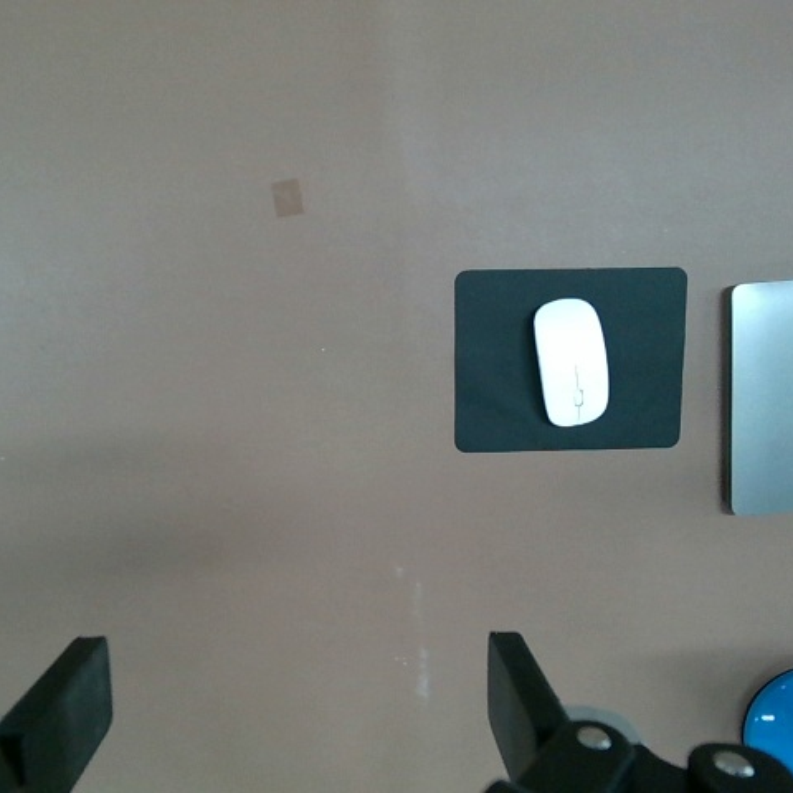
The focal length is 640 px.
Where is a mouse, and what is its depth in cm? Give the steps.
Location: (574, 364)
Endpoints: (563, 300), (582, 423)
Size in the image = √((582 − 563)² + (423 − 300)²) = 124 px
Actual size ≈ 11.1 cm
Depth = focal length × actual size / size in the image = 640 × 11.1 / 124 = 57.3 cm
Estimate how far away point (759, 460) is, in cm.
58.6
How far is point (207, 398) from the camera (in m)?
0.571
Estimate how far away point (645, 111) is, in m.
0.538
